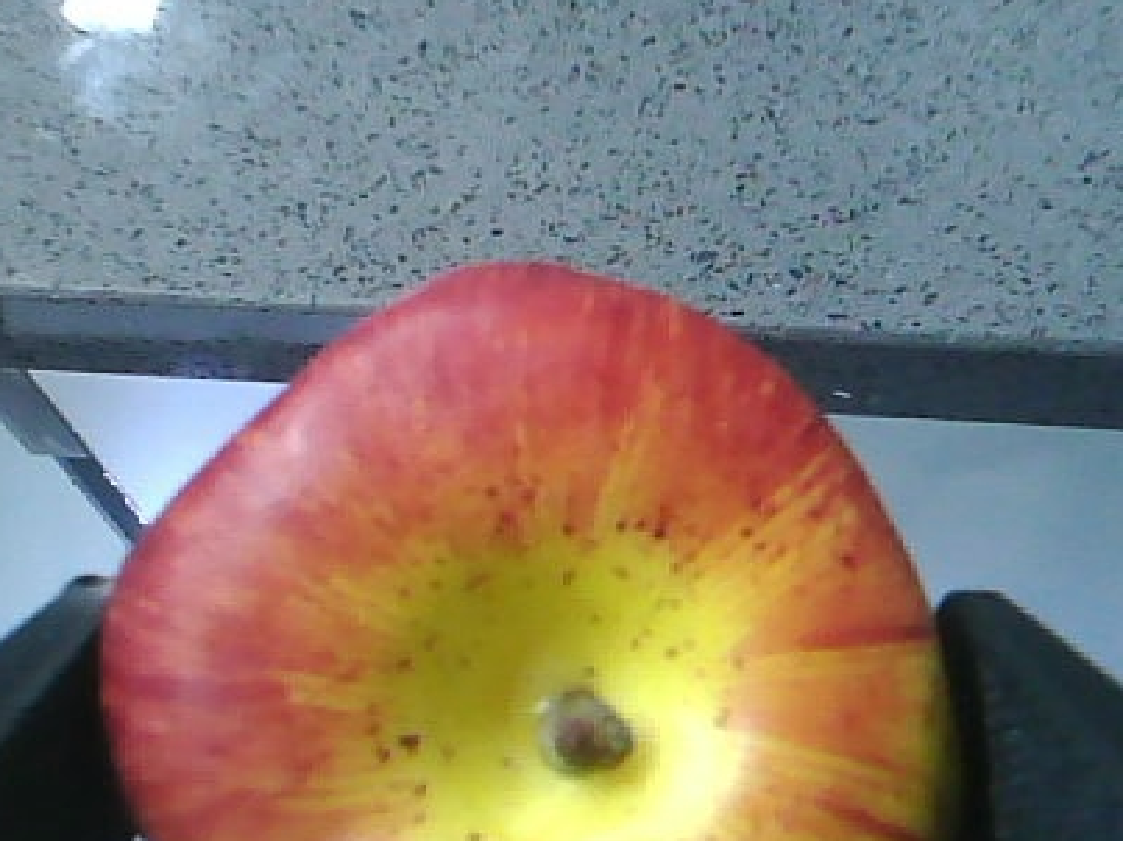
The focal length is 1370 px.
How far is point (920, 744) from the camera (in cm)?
10.5
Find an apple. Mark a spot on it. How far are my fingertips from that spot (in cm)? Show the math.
Where the fingertips would meet: at (546, 682), depth ≈ 12.0 cm
Apple: at (528, 711), depth ≈ 10.0 cm
Ahead = object depth − fingertip depth = 10.0 − 12.0 = -2.0 cm
Right of the fingertips ≈ -0.1 cm
Down from the fingertips ≈ -0.3 cm
Straight-line distance = √(ahead² + right² + down²) = √((-2.0)² + (-0.1)² + (-0.3)²) = 2.0 cm
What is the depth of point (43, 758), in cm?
9.5
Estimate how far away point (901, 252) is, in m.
0.31
